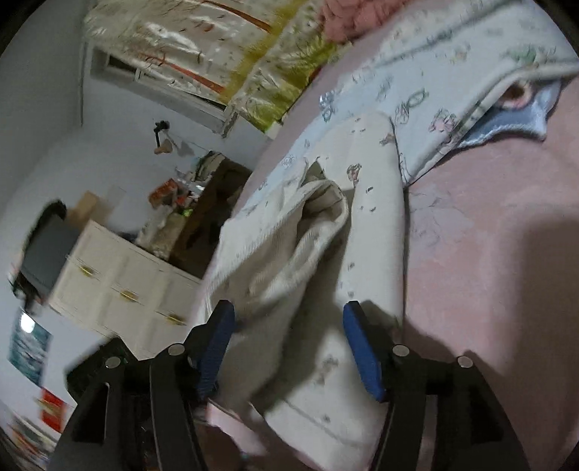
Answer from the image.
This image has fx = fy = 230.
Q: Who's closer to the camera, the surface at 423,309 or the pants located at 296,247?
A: The surface at 423,309 is the nearer one.
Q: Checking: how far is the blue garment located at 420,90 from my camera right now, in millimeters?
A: Looks like 155 mm.
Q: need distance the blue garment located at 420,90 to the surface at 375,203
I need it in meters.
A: About 0.126 m.
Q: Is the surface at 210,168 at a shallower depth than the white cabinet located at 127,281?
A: Nope
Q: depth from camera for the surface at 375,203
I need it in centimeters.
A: It's 15.6 cm away.
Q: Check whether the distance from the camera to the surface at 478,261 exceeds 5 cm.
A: Yep
